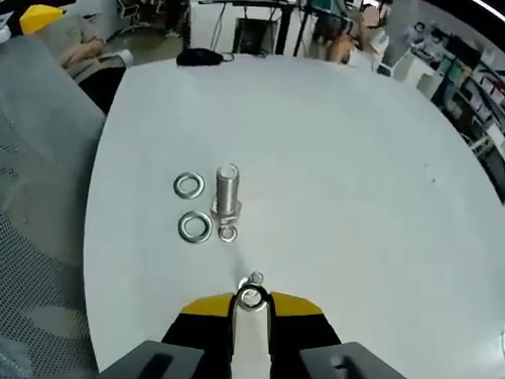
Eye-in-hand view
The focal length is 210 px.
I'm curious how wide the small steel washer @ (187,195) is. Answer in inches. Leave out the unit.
1.4
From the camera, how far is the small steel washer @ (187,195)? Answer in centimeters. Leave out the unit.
23.4
